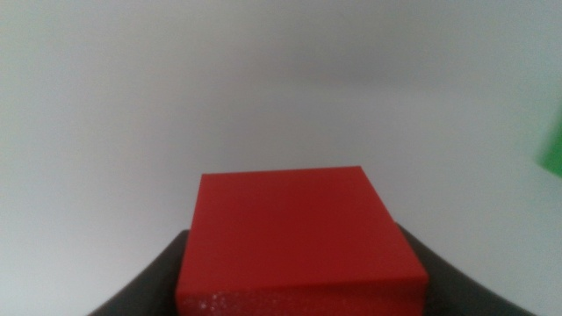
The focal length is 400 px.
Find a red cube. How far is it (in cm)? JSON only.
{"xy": [299, 250], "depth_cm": 8.5}
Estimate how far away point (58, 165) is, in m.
0.19
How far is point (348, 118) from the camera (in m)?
0.20
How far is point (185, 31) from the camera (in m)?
0.17
